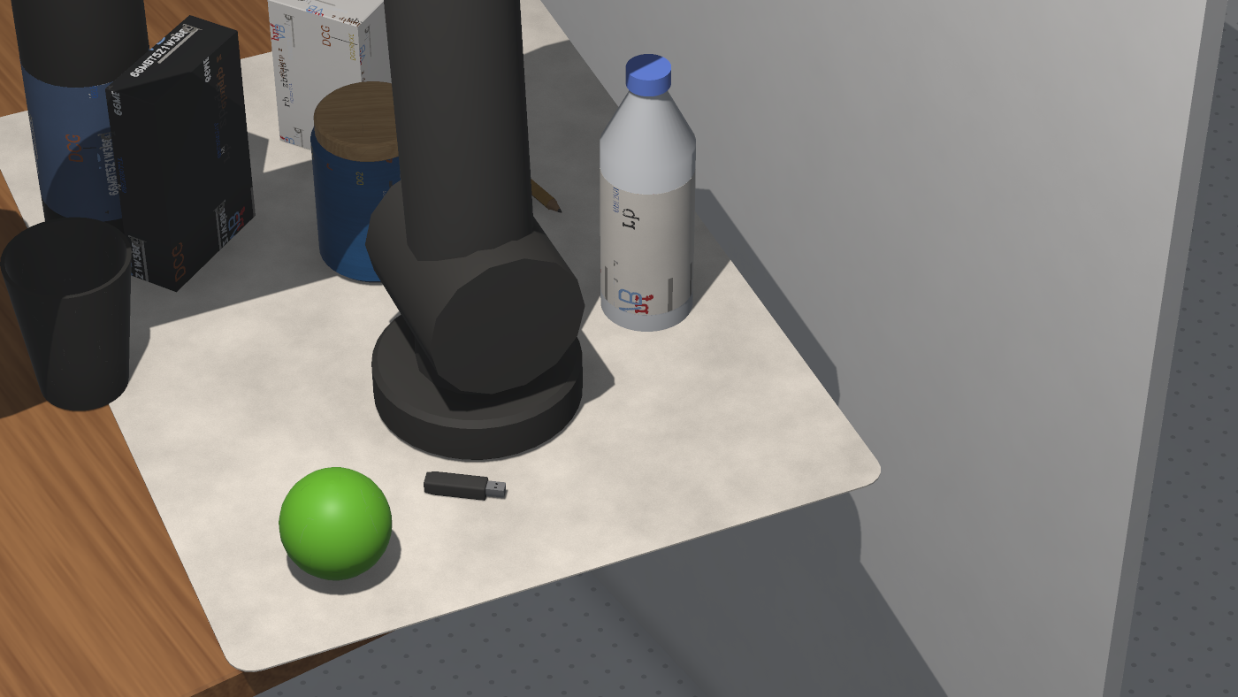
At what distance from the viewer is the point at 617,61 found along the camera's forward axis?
2788 millimetres

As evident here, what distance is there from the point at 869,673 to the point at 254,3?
86.2cm

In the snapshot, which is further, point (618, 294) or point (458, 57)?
point (618, 294)

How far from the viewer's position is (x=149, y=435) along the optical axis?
2.038m

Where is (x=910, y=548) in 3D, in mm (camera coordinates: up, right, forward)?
(-174, 253, 2662)

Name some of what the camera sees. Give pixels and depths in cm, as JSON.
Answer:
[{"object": "ball", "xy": [335, 524], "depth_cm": 188.7}, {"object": "cup", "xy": [72, 308], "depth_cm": 198.4}]

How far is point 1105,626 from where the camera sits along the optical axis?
8.004ft

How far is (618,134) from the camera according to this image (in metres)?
2.031

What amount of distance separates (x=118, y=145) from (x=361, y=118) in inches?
6.51

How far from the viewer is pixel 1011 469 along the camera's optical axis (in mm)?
2473

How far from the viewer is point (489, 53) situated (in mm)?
1845

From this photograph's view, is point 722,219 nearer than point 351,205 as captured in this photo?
No

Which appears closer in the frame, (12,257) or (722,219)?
(12,257)

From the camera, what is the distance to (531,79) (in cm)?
234.5

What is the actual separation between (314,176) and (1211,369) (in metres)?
1.662

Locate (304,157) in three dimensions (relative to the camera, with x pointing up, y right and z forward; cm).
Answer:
(14.2, -23.2, 227.0)

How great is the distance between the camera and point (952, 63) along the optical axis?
232.8cm

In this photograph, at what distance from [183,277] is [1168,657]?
1.397m
